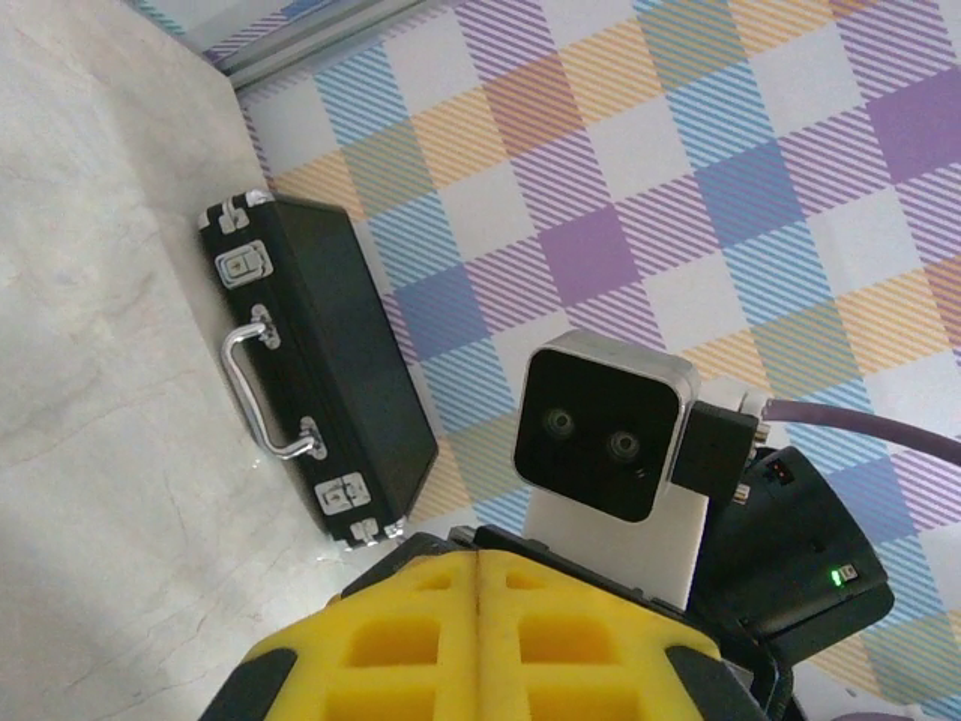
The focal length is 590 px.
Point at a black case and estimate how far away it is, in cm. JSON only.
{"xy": [323, 361], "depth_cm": 46.1}
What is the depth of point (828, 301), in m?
0.613
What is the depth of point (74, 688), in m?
0.248
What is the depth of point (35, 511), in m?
0.258
